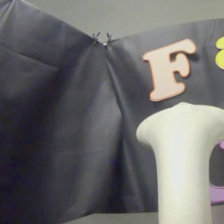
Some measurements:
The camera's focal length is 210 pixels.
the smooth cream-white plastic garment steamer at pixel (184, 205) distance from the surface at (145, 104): 84.5 centimeters
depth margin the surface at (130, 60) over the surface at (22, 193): 49.0 centimeters
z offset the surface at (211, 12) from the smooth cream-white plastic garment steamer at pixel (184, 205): 185.0 centimeters
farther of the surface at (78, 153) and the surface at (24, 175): the surface at (78, 153)
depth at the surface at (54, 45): 82.3 centimeters
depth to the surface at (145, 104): 93.9 centimeters
